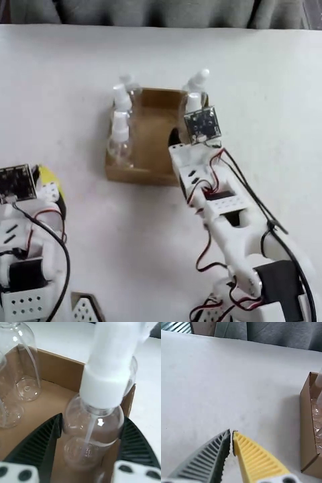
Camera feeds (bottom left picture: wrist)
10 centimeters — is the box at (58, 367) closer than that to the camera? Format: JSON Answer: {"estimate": false}
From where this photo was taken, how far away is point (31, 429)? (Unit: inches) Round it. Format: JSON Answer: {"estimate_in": 8}
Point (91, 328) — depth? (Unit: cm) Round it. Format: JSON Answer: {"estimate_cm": 38}
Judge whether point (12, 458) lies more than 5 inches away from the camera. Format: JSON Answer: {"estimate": false}
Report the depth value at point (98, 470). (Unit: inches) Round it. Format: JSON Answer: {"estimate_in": 7}
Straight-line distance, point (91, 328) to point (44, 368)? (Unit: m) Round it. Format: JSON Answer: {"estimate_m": 0.22}
